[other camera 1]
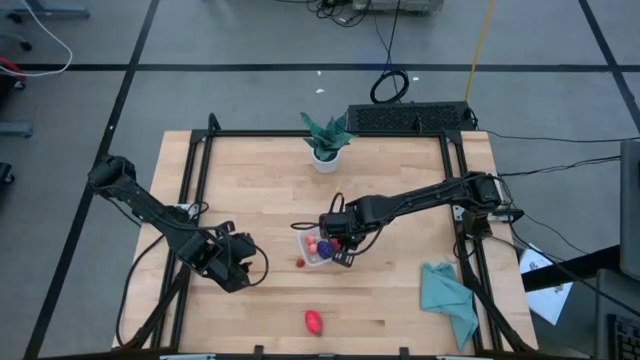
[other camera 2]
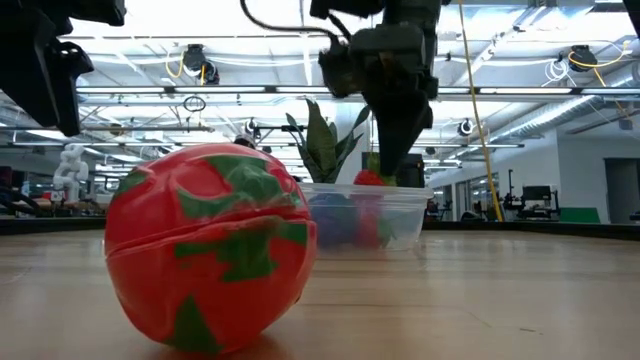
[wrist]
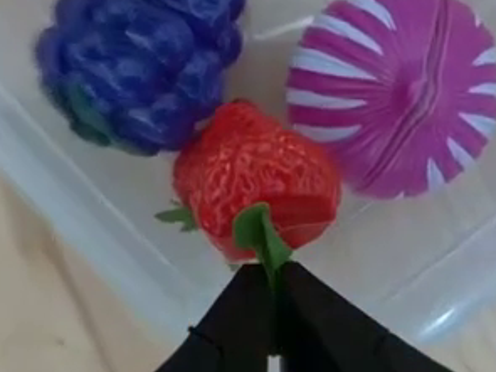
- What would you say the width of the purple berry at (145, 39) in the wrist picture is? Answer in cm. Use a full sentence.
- The estimated width of the purple berry at (145, 39) in the wrist picture is 4.5 centimetres.
